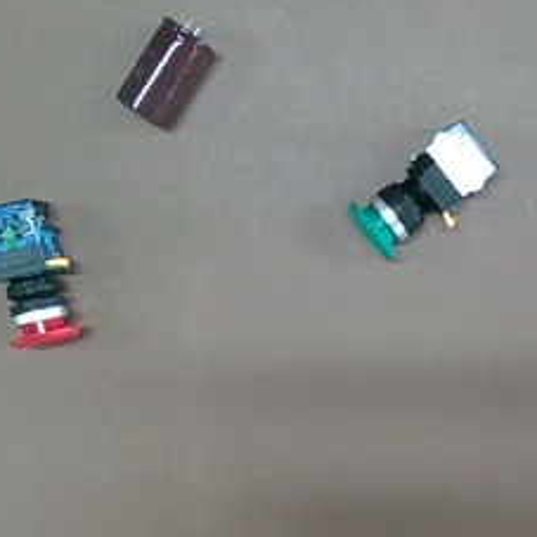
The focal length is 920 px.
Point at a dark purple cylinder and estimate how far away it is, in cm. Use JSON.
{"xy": [173, 62], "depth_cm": 48.0}
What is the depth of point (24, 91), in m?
0.506
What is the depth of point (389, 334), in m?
0.528
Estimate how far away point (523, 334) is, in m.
0.527
